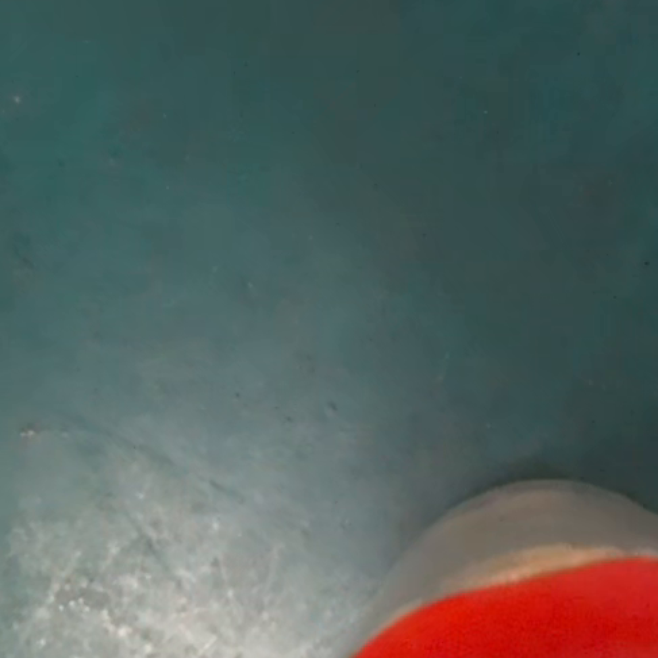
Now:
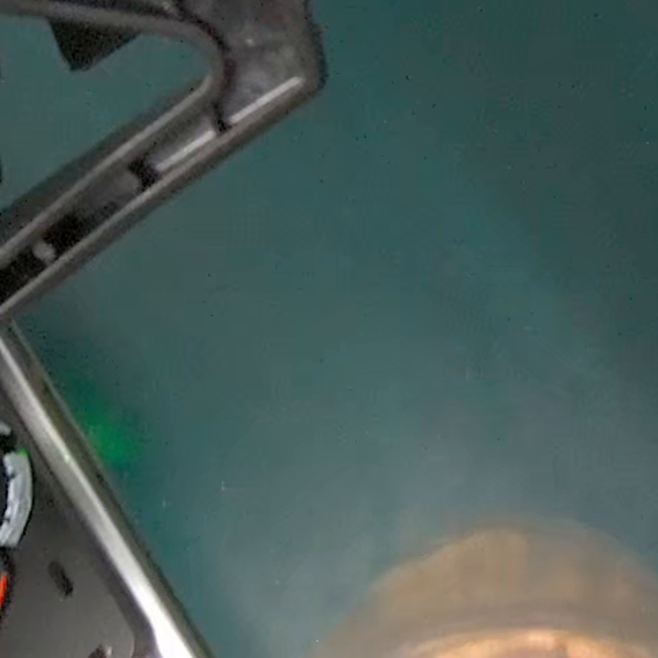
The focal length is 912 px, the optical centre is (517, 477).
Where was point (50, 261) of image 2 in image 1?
moved
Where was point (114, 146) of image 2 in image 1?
moved
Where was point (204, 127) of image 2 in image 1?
moved
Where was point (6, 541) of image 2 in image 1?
out of view
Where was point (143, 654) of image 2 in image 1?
out of view
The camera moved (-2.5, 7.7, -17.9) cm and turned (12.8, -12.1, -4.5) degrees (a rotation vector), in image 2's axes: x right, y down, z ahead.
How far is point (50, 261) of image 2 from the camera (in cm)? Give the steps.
Match in image 1: it moved, so can't triangulate
Estimated depth ≈ 13.6 cm
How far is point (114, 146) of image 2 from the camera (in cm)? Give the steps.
Match in image 1: it moved, so can't triangulate
Estimated depth ≈ 12.6 cm
